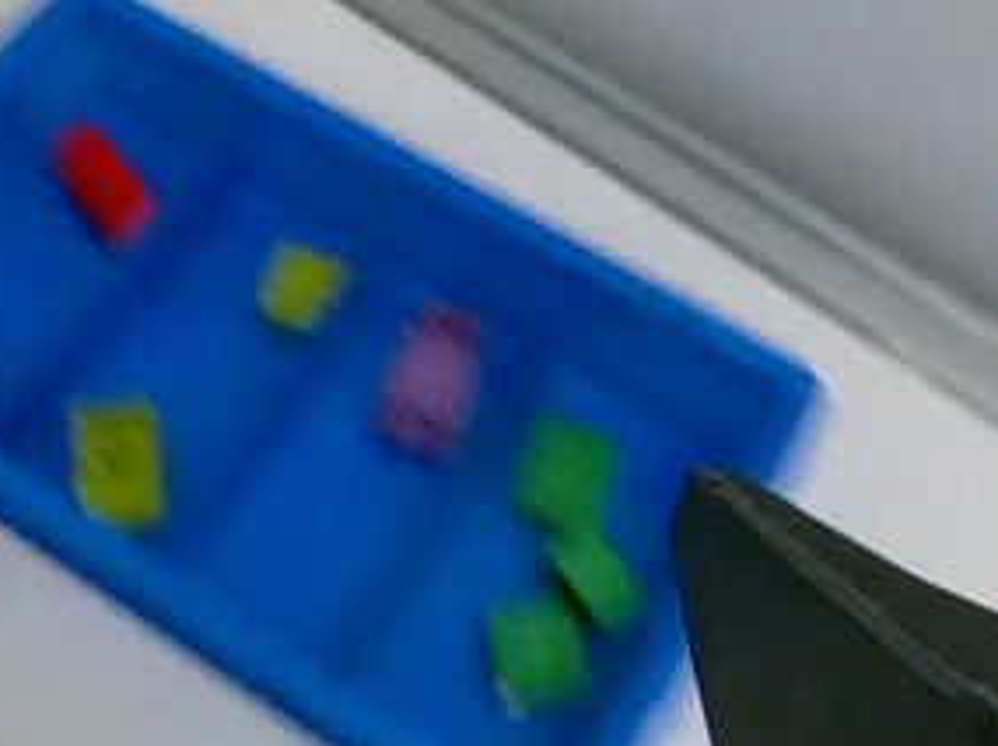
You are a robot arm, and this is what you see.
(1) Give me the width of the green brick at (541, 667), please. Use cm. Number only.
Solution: 3.5
